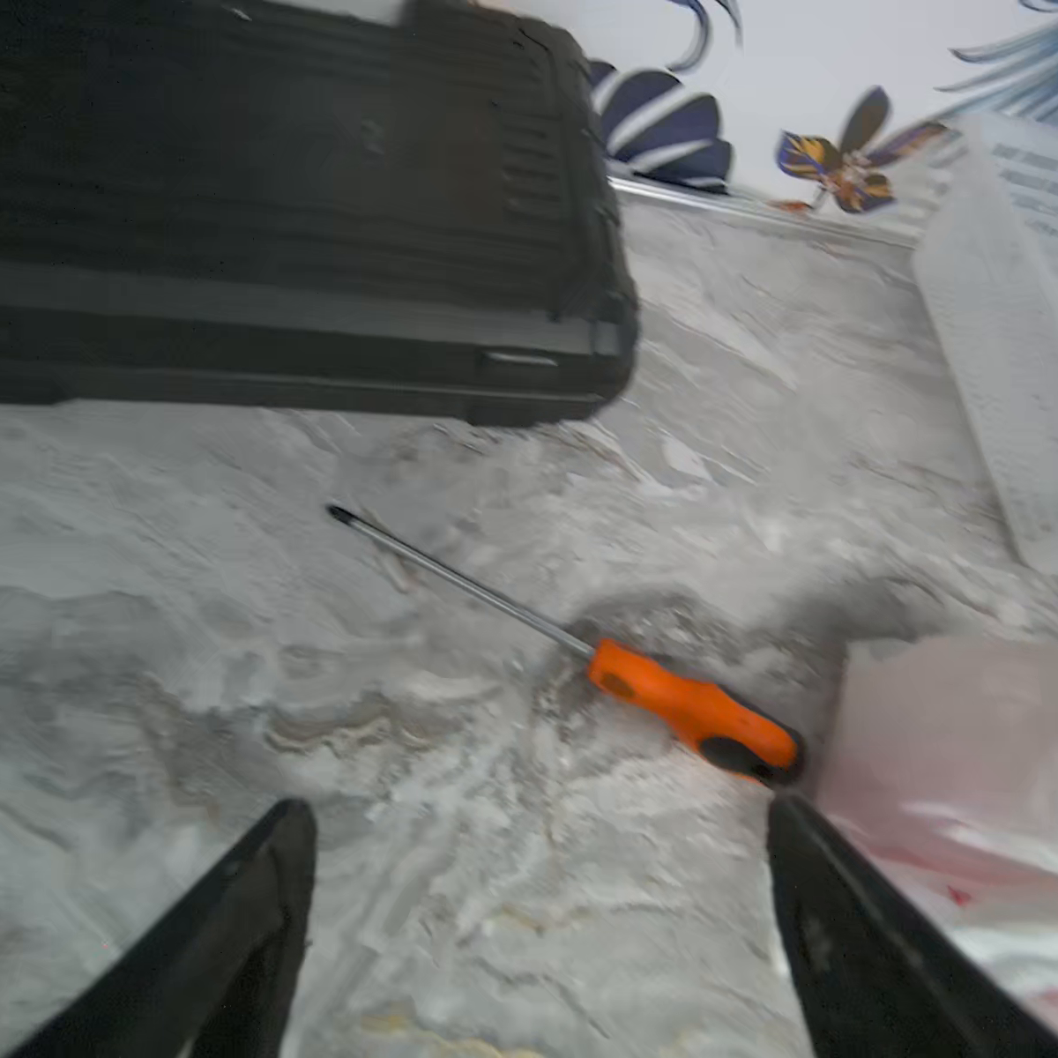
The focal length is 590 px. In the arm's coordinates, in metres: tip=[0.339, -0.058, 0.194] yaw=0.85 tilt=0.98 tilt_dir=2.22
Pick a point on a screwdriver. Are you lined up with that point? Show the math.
Screwdriver: pixel (756, 747)
Going straight down, the gripper lands at: (423, 835)
Gap right in the picture ≈ 0.144 m
Gap up in the picture ≈ 0.033 m
Picture right, in the arm's axes = (cos(yaw), sin(yaw)) = (cos(0.85), sin(0.85)) = (0.660, 0.751)
Picture up, in the arm's axes = (-sin(yaw), cos(yaw)) = (-0.751, 0.660)
Move = gap right × picture right + gap up × picture up = 0.144 × (0.660, 0.751) + 0.033 × (-0.751, 0.660) = (0.070, 0.130) m
Goal = tip + move = (0.339, -0.058) + (0.070, 0.130) = (0.409, 0.072) m
Distance to move = √(0.070² + 0.130²) = 0.148 m
Lined up (within 0.02 m)? 0.148 ≥ 0.02, so no
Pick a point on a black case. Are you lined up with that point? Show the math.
Black case: pixel (127, 200)
Going straight down, the gripper lands at: (423, 835)
Gap right in the picture ≈ -0.161 m
Gap up in the picture ≈ 0.234 m
Picture right, in the arm's axes = (cos(yaw), sin(yaw)) = (cos(0.85), sin(0.85)) = (0.660, 0.751)
Picture up, in the arm's axes = (-sin(yaw), cos(yaw)) = (-0.751, 0.660)
Move = gap right × picture right + gap up × picture up = -0.161 × (0.660, 0.751) + 0.234 × (-0.751, 0.660) = (-0.282, 0.034) m
Goal = tip + move = (0.339, -0.058) + (-0.282, 0.034) = (0.057, -0.024) m
Distance to move = √((-0.282)² + 0.034²) = 0.284 m
Lined up (within 0.02 m)? 0.284 ≥ 0.02, so no
